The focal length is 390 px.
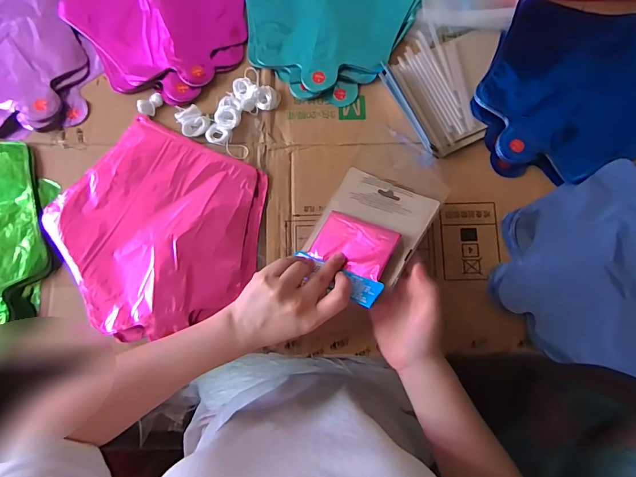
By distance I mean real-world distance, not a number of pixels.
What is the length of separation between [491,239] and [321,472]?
0.313 meters

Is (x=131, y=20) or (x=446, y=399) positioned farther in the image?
(x=131, y=20)

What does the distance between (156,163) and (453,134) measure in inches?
14.13

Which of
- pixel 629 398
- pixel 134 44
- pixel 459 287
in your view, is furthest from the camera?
pixel 629 398

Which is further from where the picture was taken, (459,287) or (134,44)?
(134,44)

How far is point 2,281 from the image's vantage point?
0.439 metres

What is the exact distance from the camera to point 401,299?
405mm

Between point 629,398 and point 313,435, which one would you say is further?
point 629,398

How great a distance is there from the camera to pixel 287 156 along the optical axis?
47.2 centimetres

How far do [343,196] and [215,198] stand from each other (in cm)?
15.1

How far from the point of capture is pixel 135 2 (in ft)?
1.673

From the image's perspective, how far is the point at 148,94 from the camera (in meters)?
0.494

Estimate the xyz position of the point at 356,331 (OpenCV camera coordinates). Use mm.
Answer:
(44, 106, 439)

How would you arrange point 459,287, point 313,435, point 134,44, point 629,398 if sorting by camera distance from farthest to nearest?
point 629,398 > point 134,44 > point 459,287 > point 313,435

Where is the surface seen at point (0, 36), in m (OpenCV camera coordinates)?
(-0.419, -0.267, 0.510)

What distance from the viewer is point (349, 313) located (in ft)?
1.442

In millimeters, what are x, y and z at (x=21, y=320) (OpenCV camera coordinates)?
(-341, 94, 443)

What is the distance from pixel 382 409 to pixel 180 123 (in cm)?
43.5

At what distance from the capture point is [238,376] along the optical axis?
1.835 ft

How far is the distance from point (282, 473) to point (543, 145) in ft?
1.430

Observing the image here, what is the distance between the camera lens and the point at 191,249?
44.2 centimetres

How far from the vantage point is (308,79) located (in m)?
0.478

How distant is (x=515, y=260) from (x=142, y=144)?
46.2cm
